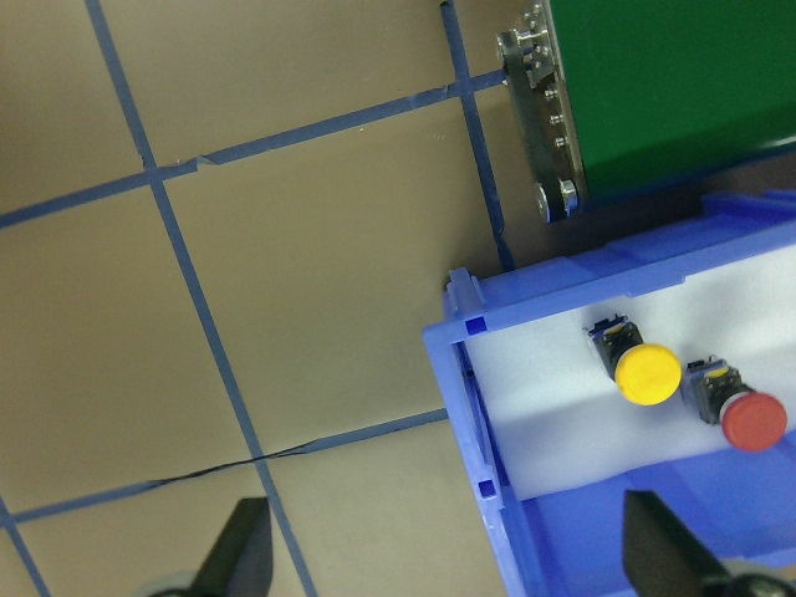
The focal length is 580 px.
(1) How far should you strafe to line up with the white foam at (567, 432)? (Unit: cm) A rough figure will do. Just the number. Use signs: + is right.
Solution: 11
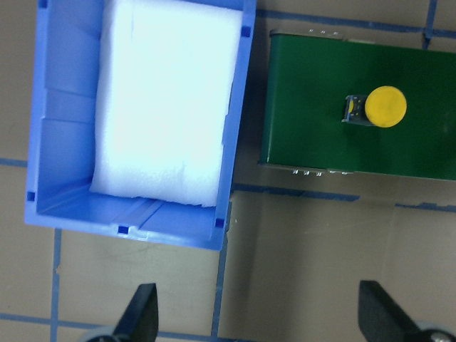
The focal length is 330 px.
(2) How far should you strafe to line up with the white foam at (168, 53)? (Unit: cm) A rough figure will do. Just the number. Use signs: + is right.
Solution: -9
